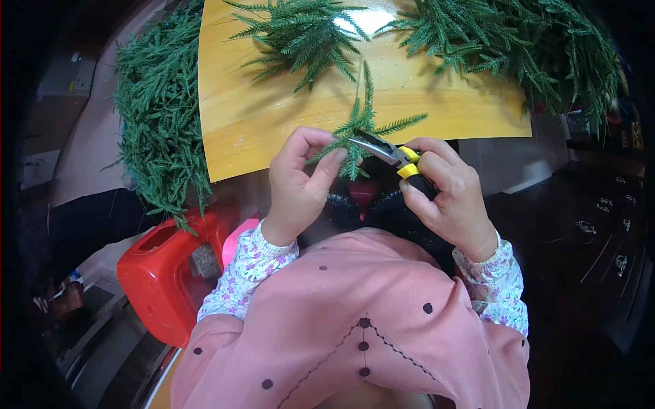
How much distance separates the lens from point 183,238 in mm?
462

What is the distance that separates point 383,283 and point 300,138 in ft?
0.532

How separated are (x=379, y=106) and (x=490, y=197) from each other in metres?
0.800

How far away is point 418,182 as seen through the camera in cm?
20.5

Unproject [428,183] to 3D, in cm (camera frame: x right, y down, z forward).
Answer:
(9.3, -2.5, 20.2)

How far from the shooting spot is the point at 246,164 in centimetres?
27.4

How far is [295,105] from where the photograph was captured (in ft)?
0.829

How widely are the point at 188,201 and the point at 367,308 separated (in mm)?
980

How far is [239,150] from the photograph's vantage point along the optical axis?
0.267 metres

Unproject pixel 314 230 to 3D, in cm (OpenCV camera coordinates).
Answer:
(-4.1, 3.9, 36.6)

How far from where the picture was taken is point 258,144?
266 millimetres

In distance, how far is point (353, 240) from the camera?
0.313m

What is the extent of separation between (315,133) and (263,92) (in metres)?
0.137

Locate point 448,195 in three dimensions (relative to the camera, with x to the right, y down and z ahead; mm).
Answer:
(102, -13, 176)

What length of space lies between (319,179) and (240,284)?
0.173 metres

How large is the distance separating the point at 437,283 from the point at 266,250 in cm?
19.7

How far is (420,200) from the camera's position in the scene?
0.202m

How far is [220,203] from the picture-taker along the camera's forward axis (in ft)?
2.384
